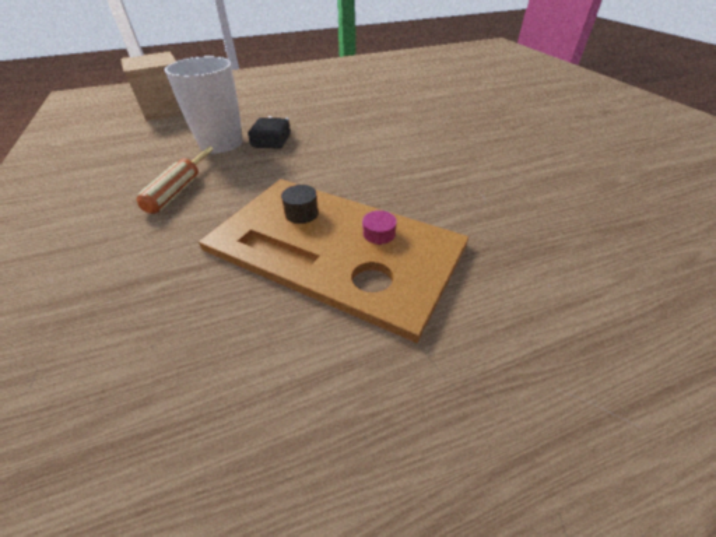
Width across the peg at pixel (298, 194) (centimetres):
2.7 cm
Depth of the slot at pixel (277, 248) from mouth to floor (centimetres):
0.7 cm
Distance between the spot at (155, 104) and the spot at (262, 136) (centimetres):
16.4 cm
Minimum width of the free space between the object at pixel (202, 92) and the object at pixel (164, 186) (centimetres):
0.7 cm
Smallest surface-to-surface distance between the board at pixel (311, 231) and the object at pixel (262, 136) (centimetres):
7.2 cm
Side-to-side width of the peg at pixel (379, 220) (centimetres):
2.4 cm
